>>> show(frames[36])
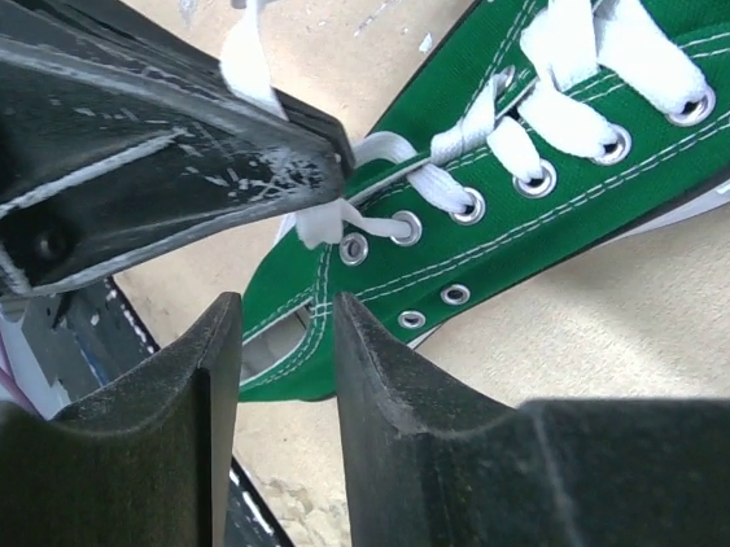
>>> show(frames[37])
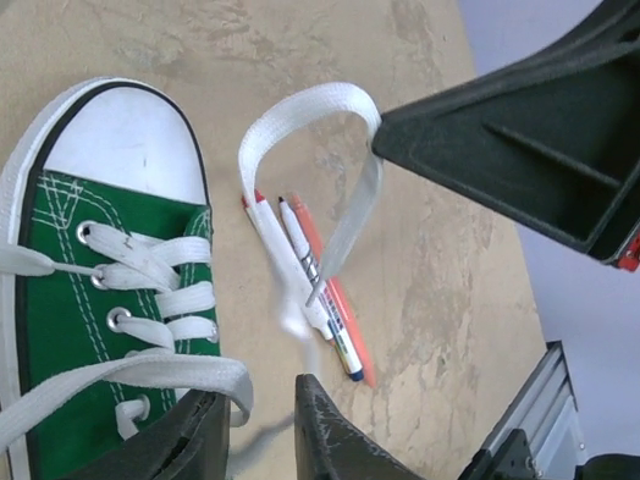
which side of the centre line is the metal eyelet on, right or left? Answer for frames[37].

left

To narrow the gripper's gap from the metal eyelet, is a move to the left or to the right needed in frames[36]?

right

